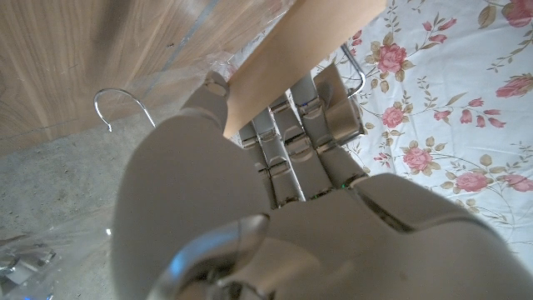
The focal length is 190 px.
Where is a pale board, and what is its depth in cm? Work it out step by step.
Location: (291, 62)
Edge pixels: (273, 30), (308, 71)
Apparent size = √((308 − 273)² + (71 − 30)²) = 54 px
True size ≈ 2.8 cm
Distance from the camera = focal length × true size / apparent size = 190 × 2.8 / 54 = 9.9 cm
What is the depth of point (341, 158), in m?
0.105
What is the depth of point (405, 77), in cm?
42.1
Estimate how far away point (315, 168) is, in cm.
11.0
